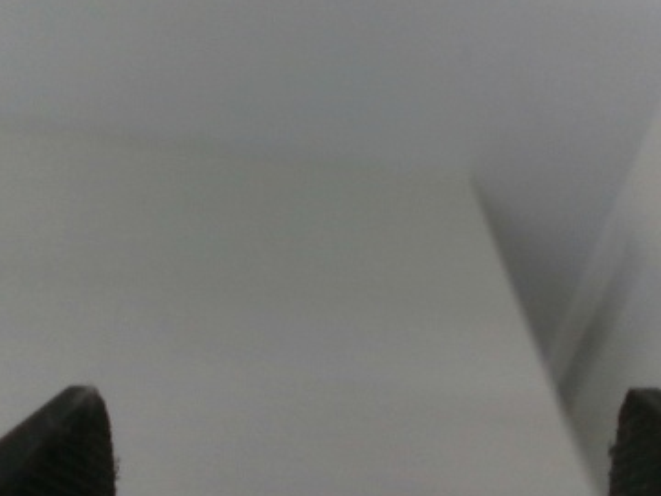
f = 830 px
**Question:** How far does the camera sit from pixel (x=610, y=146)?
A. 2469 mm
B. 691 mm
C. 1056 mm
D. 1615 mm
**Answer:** B. 691 mm

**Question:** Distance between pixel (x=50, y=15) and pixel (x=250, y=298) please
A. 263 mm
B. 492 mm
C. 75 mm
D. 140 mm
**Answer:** A. 263 mm

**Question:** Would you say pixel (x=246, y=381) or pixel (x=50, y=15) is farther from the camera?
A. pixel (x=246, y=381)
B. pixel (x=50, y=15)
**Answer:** B. pixel (x=50, y=15)

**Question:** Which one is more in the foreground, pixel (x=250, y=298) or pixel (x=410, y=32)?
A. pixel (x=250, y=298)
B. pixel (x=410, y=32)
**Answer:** A. pixel (x=250, y=298)

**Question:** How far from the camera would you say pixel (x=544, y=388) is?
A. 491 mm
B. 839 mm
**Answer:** A. 491 mm

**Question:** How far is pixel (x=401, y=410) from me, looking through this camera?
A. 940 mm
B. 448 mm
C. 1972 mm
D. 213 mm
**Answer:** B. 448 mm

